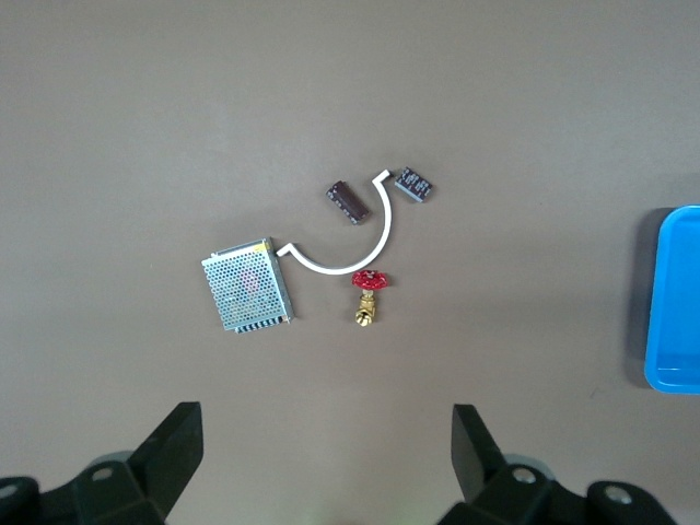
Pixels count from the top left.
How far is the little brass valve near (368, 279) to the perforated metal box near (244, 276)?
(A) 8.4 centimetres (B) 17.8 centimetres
B
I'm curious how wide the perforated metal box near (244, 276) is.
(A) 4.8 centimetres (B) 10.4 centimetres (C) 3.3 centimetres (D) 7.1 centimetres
B
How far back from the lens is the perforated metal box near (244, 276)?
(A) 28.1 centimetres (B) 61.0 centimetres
B
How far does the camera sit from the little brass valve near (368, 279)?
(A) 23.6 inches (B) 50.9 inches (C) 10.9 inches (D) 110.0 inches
A
